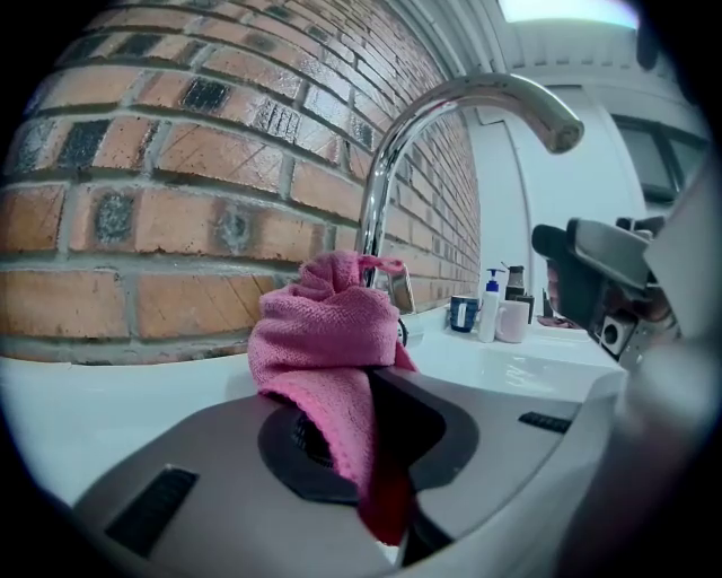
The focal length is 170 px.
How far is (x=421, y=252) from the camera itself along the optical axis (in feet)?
1.21

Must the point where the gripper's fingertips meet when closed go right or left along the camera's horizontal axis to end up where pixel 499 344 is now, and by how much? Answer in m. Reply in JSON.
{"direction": "right", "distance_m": 0.306}

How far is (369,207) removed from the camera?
12.7 centimetres

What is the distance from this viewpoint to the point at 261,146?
11.7cm

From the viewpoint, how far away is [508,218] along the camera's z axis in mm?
1043

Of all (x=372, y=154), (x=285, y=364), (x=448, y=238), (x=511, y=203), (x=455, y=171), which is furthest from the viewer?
(x=511, y=203)

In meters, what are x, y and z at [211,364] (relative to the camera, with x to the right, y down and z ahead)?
(-0.123, 0.062, 0.104)

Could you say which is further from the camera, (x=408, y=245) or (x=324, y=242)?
(x=408, y=245)

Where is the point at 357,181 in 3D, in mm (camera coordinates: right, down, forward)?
(-8, -145, 210)

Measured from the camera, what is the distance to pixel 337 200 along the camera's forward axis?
19.1 cm

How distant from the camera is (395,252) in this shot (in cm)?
29.1

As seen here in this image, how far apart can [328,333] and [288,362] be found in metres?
0.03

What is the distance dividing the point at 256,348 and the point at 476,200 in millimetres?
1513

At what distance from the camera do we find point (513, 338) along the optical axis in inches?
12.48

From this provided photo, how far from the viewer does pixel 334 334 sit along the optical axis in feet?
0.32

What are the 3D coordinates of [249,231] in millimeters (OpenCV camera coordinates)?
(-97, -48, 127)

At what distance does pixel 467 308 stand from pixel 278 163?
469 millimetres

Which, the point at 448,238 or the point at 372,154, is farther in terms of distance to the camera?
the point at 448,238

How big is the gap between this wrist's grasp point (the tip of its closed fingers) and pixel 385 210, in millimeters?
118

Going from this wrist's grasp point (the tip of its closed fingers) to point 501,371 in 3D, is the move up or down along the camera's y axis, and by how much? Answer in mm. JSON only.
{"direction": "down", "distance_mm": 84}

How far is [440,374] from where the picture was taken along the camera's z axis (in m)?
0.22

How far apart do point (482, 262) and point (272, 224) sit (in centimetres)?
149.6

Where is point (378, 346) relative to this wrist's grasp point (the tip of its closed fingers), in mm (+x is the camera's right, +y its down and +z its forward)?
(1, -19, -12)

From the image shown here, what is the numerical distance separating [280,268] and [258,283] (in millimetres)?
25

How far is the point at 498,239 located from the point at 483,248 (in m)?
0.14

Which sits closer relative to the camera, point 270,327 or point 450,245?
point 270,327

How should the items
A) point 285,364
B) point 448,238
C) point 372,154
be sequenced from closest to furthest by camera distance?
point 285,364 → point 372,154 → point 448,238
